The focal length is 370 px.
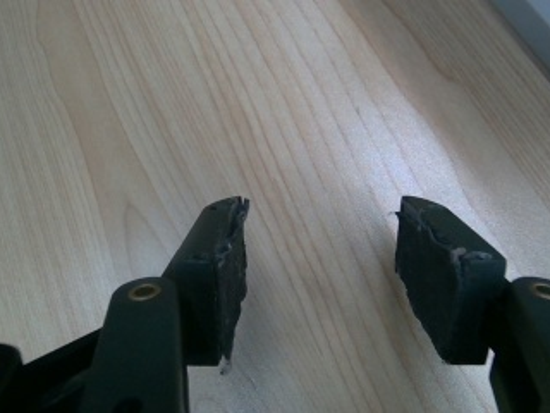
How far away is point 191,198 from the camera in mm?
143

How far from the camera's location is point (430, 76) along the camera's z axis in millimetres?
132

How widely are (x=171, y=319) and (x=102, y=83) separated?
138mm

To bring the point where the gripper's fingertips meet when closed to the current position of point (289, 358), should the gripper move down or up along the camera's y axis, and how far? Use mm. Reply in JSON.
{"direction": "down", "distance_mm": 44}

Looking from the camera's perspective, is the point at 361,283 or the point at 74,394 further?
the point at 361,283

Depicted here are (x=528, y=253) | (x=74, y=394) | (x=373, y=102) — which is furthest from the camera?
(x=373, y=102)

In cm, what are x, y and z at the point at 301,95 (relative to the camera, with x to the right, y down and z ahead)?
(1.0, -4.2, 14.2)

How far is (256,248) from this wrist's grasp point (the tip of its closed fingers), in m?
0.031

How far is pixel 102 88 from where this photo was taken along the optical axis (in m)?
0.164

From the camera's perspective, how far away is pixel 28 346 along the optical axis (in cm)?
14.6

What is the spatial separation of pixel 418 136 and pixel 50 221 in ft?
0.483

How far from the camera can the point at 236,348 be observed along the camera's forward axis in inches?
5.02

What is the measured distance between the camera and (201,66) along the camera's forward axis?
15.5 centimetres

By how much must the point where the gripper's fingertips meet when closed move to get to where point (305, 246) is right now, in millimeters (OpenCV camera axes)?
(-3, 8, 18)

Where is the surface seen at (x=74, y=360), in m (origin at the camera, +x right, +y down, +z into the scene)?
(-0.034, 0.026, 0.065)

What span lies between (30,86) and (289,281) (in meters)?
0.148

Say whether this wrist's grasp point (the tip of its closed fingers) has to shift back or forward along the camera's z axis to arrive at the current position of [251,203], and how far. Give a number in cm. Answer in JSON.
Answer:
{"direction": "forward", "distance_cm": 2.5}

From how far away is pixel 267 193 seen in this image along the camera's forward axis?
0.137m

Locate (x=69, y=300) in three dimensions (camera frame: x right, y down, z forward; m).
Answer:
(-0.078, 0.036, 0.146)

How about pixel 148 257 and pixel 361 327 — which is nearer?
pixel 361 327

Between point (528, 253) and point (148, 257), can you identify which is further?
point (148, 257)

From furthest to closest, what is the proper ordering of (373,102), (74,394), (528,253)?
1. (373,102)
2. (528,253)
3. (74,394)

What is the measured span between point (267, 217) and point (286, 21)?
81 mm

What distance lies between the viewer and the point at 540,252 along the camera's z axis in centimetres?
11.3

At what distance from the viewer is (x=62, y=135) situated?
16.4 cm

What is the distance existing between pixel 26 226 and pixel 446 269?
0.161 metres

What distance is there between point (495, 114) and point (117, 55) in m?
0.154
